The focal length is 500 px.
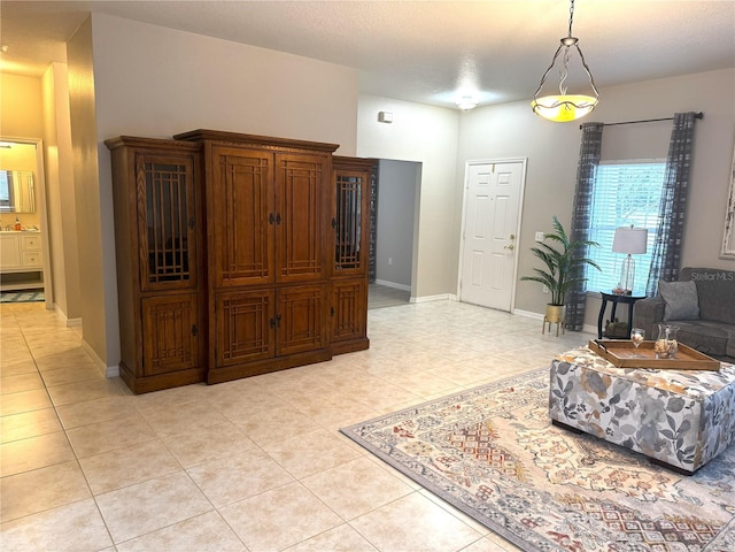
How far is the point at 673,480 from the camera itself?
2738 mm

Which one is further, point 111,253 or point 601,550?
point 111,253

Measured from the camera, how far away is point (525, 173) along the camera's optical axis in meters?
6.61

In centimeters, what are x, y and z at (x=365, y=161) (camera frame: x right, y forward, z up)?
(-2, 479, 110)

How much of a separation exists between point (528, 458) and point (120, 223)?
11.0ft

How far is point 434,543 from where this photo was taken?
2.20 metres

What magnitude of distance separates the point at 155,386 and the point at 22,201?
608 centimetres

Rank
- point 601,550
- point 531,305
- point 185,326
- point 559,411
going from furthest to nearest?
point 531,305
point 185,326
point 559,411
point 601,550

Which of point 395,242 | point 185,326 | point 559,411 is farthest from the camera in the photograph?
point 395,242

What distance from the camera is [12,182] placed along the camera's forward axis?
785 cm

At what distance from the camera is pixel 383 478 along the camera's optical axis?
106 inches

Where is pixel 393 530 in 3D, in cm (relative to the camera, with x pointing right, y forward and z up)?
(12, 228, -117)

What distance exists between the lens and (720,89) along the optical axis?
484cm

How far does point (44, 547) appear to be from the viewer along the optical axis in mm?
2104

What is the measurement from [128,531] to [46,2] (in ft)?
11.7

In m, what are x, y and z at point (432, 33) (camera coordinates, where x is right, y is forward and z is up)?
(0.52, 4.00, 1.95)

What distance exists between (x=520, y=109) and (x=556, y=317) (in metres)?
2.82

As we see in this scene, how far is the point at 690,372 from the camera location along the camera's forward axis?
9.98 feet

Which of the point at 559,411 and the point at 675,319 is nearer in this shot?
the point at 559,411

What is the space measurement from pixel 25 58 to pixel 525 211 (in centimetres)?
595

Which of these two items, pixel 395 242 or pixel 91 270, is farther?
pixel 395 242

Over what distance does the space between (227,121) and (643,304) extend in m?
4.19

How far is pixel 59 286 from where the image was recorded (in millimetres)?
6035
